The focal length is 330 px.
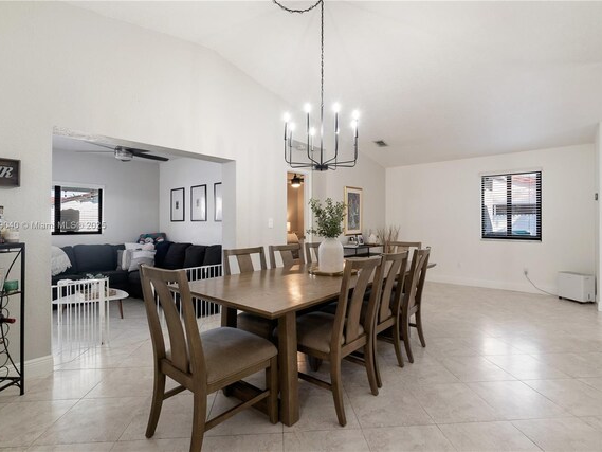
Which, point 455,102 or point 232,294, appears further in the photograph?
point 455,102

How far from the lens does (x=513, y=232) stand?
562 cm

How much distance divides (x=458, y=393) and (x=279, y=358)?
1336 millimetres

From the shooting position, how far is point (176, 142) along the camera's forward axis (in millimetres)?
3575

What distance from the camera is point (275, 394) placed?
6.52 feet

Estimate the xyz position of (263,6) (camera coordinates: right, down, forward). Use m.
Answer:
(-0.34, -2.03, 3.11)

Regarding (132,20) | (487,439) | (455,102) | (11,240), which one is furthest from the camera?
(455,102)

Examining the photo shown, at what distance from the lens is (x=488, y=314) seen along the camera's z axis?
4.22 meters

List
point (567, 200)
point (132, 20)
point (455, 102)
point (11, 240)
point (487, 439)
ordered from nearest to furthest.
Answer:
point (487, 439)
point (11, 240)
point (132, 20)
point (455, 102)
point (567, 200)

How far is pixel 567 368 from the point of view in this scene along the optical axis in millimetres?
2664

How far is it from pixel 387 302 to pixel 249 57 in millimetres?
3216

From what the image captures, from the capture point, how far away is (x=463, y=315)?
4.18 metres

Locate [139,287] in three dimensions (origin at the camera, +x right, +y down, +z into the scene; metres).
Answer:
(-2.44, 0.93, 5.11)

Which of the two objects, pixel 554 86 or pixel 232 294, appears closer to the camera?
pixel 232 294

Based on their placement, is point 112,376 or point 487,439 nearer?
point 487,439

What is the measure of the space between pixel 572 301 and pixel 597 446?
3885 mm

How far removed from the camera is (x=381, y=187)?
6878 mm

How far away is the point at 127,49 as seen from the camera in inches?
126

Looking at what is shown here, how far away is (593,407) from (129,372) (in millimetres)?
3328

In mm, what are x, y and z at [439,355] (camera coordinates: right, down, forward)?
(1255, 1166, 2985)

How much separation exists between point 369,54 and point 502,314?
3.56 m

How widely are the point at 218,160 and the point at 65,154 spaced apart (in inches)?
138

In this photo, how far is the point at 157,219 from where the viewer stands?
707 cm
